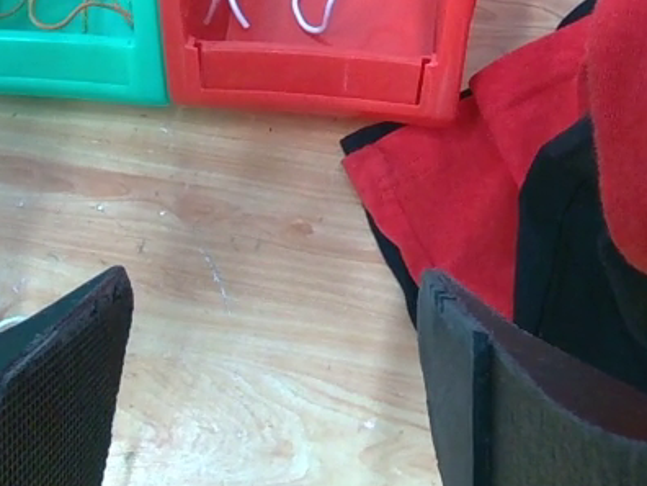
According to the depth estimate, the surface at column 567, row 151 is 208mm from the camera.
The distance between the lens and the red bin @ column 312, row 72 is 279mm.
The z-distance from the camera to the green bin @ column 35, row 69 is 295mm.
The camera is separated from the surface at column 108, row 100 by 300mm.
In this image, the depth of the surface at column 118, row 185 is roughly 318mm.
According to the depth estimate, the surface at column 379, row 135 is 300mm from the camera.
